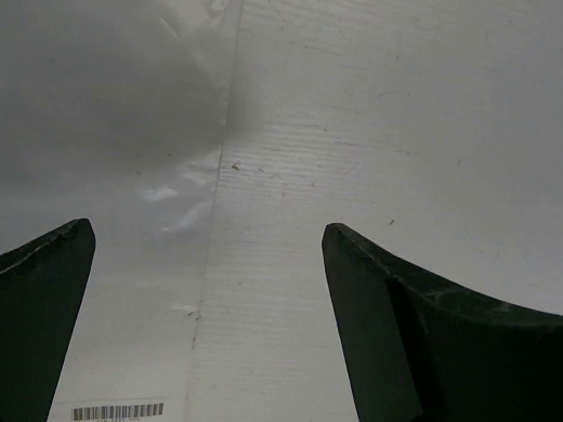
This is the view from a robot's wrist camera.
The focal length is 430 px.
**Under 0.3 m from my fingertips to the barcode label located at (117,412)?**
yes

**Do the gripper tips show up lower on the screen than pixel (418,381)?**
no

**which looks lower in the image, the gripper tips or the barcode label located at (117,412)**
the barcode label located at (117,412)

